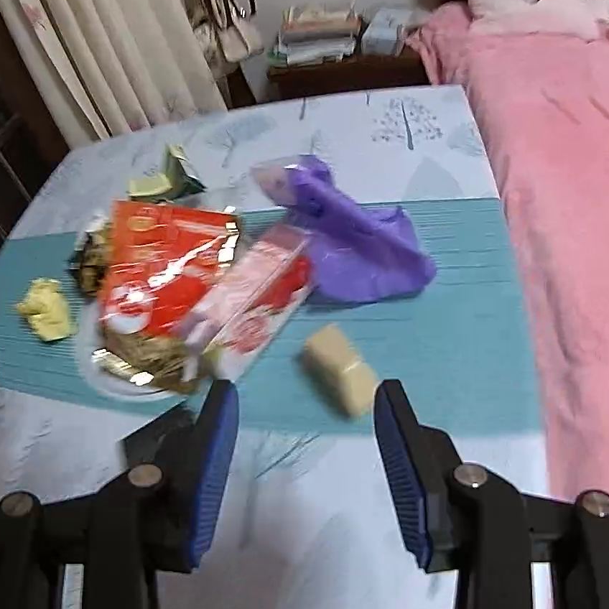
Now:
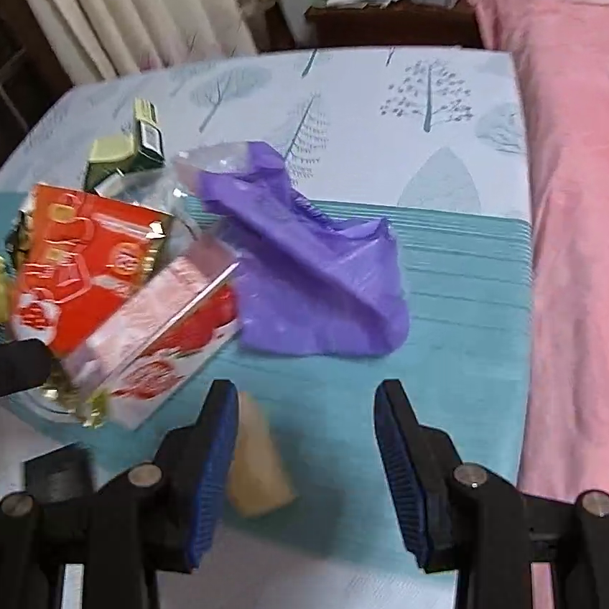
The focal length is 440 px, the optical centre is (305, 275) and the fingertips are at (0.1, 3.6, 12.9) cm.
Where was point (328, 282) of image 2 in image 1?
[374, 248]
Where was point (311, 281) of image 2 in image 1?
[362, 248]
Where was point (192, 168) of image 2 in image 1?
[274, 169]
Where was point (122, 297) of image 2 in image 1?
[207, 281]
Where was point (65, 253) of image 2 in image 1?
[152, 252]
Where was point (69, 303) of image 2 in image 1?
[161, 290]
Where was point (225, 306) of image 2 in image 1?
[301, 272]
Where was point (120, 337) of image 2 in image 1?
[224, 301]
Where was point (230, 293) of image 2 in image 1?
[304, 261]
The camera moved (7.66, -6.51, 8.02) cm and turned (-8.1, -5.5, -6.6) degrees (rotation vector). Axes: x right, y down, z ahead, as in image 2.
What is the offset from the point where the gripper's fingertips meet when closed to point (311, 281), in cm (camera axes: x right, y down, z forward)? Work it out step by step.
Match in image 1: (362, 248)
Lens distortion: small
Corrected for the turn = (362, 248) rotated by (8.1, 5.5, 6.6) degrees = (414, 193)
Parallax in x = 414 - 311 = 103 px
Pixels from centre = 414 - 305 = 109 px
Depth = (focal length × move right - pixels from centre × move ahead) / parallax = (440 × 7.66 - 109 × 8.02) / 103 = (3370.4 - 874.18) / 103 = 2496.22 / 103 = 24.2 cm
Right of the camera = (x - centre x) × depth / focal length = (311 - 305) × 24.2 / 440 = 0.3 cm
Down from the camera = (y - centre y) × depth / focal length = (281 - 275) × 24.2 / 440 = 0.3 cm
Offset = (right, down, depth) - fingertips = (0.3, 0.3, 24.2) - (0.1, 3.6, 12.9) = (0.2, -3.3, 11.3) cm
Between the fingers? no
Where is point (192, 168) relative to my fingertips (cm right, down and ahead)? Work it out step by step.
Match in image 1: (274, 169)
Lens distortion: small
Corrected for the turn = (274, 169) rotated by (8.1, 5.5, 6.6) degrees = (332, 100)
Parallax in x = 332 - 192 = 140 px
Pixels from centre = 332 - 305 = 27 px
Depth = (focal length × move right - pixels from centre × move ahead) / parallax = (440 × 7.66 - 27 × 8.02) / 140 = (3370.4 - 216.54) / 140 = 3153.86 / 140 = 22.5 cm
Right of the camera ≈ -6.1 cm
Down from the camera ≈ -5.7 cm
Offset = (right, down, depth) - fingertips = (-6.1, -5.7, 22.5) - (0.1, 3.6, 12.9) = (-6.2, -9.3, 9.6) cm
Between the fingers? no
